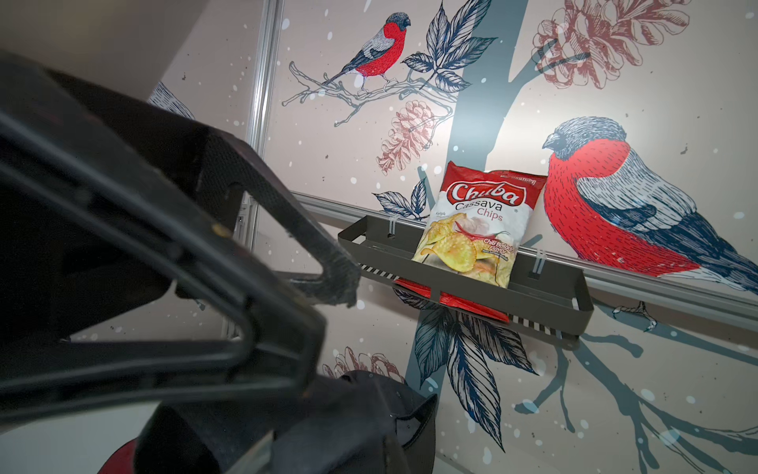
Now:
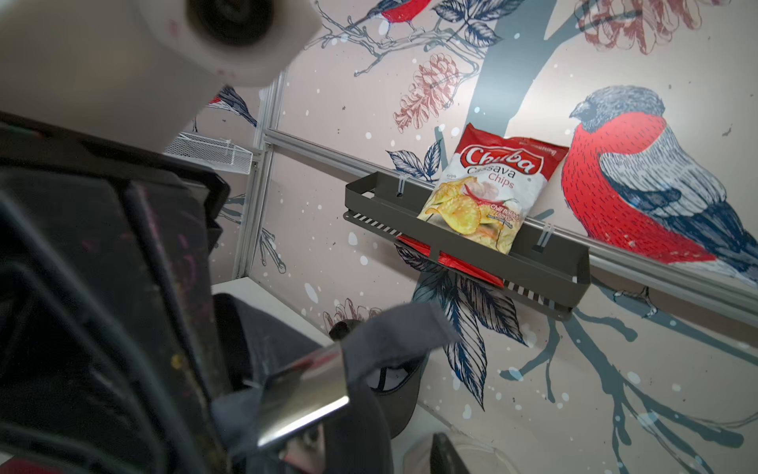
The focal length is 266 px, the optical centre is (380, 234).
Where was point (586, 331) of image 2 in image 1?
[593, 352]
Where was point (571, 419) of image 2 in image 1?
[594, 448]
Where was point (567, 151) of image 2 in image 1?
[546, 179]
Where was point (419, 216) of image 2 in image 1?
[415, 257]
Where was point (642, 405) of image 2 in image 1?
[662, 423]
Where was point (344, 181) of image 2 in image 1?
[335, 228]
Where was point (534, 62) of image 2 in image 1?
[502, 101]
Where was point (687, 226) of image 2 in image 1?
[667, 238]
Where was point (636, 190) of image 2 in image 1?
[615, 210]
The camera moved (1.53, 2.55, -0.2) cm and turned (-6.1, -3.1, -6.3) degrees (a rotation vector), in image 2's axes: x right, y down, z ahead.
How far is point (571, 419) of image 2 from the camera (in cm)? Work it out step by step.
Same point in image 1: (594, 448)
Lens distortion: small, but non-square pixels can throw off triangulation
Depth ≈ 50.4 cm
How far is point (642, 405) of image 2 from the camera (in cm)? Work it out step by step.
Same point in image 1: (662, 423)
Lens distortion: small, but non-square pixels can throw off triangulation
Depth ≈ 45.6 cm
